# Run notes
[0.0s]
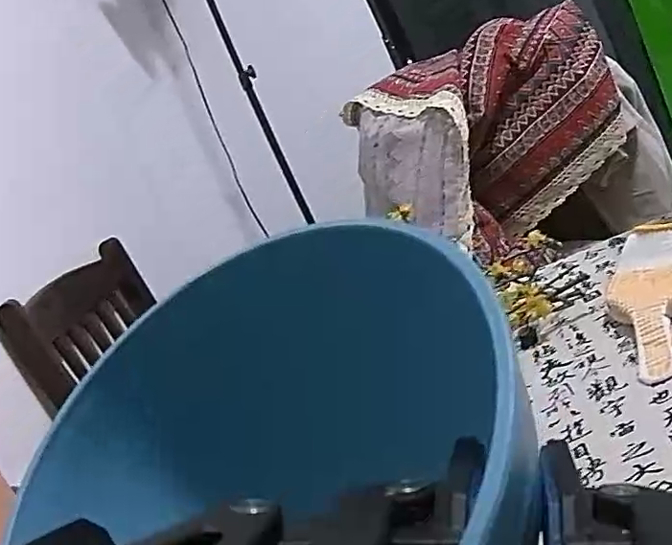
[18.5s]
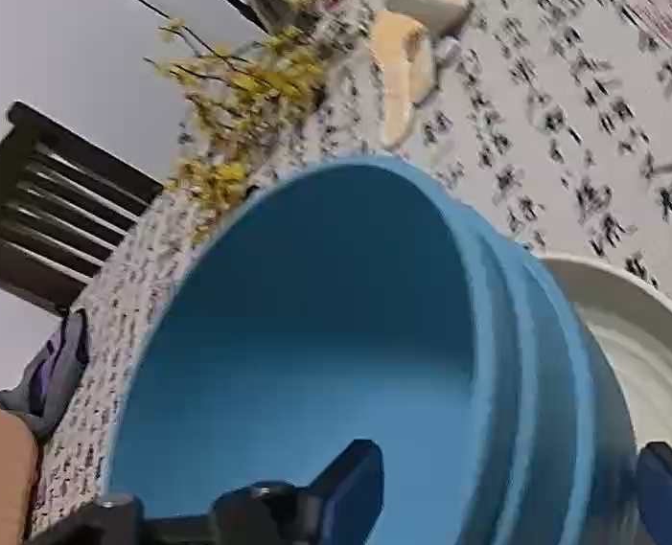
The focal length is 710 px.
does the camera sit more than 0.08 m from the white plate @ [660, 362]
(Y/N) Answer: Y
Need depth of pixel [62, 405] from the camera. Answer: Roughly 0.803 m
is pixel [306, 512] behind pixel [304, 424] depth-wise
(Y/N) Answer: N
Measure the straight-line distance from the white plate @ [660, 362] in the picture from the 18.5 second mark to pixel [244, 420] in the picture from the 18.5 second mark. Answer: Roughly 0.130 m
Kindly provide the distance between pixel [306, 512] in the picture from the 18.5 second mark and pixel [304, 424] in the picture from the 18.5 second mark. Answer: Roughly 0.104 m
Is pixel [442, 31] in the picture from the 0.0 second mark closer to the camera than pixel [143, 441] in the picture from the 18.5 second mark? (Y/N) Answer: N
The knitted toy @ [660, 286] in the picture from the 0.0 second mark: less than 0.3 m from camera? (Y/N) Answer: N
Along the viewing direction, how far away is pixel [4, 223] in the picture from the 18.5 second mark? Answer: Roughly 1.144 m
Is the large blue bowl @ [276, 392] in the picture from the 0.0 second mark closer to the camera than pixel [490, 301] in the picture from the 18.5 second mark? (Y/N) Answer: N
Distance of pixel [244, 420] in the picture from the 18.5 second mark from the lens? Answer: Roughly 0.206 m
